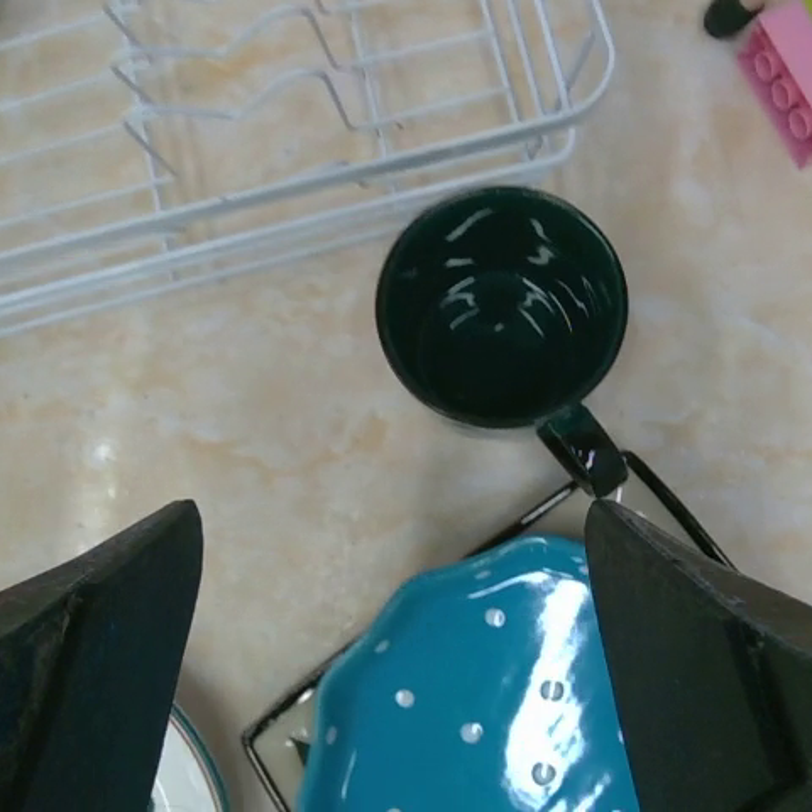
[request] For a robot that picked up the dish rack at (x=120, y=151), which way would it carry it to reach the dark green mug at (x=499, y=283), left or right in the frame?
[reply] right
[request] Horizontally in the image, is the dish rack at (x=120, y=151) on the left or the right of the blue white-dotted plate at (x=464, y=718)?
[reply] left
[request] i'm wondering: would 3 cm forward take the fingertips past the blue white-dotted plate at (x=464, y=718)? Return a boolean.
[reply] true
[request] In image coordinates, must the blue white-dotted plate at (x=464, y=718) move up or down to reach the dark green mug at (x=499, y=283)?
[reply] up
[request] The dark green mug at (x=499, y=283) won't move. To reach it, does the dish rack at (x=120, y=151) go up or down in the image?
[reply] down
